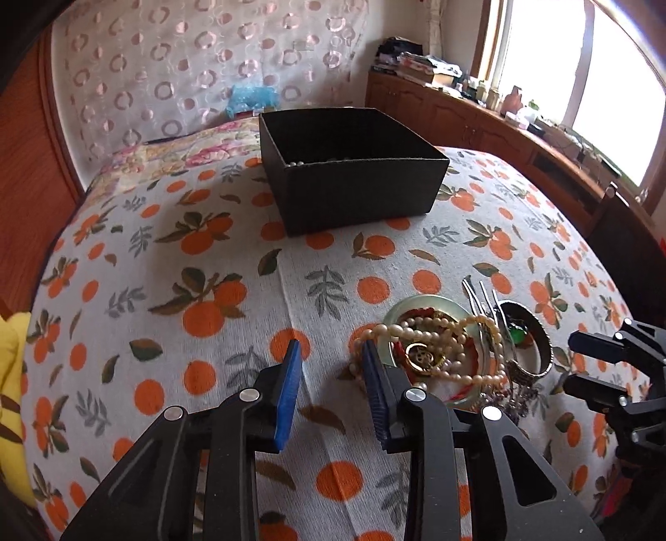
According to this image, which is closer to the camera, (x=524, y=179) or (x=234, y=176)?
(x=234, y=176)

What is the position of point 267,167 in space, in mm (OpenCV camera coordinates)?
(-57, -101, 203)

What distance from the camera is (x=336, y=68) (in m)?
1.483

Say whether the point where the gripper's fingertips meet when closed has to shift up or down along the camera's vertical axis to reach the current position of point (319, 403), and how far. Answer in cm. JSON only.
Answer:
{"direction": "down", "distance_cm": 2.4}

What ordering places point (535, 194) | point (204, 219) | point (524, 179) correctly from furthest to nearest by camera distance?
point (524, 179), point (535, 194), point (204, 219)

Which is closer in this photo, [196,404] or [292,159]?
[196,404]

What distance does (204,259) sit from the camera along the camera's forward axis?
162 mm

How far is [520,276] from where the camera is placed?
179 mm

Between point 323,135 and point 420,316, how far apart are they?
20.5cm

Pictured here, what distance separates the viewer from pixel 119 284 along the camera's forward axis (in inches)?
5.59

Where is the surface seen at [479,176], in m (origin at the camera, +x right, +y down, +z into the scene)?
(0.198, -0.144, 0.284)

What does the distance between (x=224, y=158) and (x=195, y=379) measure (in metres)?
0.960

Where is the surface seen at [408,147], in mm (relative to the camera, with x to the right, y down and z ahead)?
(69, -123, 201)

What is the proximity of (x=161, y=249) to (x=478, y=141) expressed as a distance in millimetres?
1547

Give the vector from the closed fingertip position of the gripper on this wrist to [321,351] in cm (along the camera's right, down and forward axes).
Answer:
(-0.6, 0.1, 0.1)

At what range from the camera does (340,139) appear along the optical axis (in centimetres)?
24.2

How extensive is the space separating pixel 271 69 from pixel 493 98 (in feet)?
5.125

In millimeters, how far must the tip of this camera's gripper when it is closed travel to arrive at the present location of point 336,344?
5

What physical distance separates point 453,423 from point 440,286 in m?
0.112

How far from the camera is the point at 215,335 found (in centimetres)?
13.1

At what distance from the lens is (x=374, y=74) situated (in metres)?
1.577

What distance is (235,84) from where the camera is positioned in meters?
1.355

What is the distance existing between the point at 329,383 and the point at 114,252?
0.205 meters

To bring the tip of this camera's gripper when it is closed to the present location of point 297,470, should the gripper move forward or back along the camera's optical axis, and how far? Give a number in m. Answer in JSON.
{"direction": "back", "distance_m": 0.036}

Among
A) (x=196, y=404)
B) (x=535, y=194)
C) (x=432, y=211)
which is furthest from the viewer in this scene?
(x=535, y=194)

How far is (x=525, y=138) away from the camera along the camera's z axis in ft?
2.745

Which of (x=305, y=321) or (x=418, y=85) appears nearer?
(x=305, y=321)
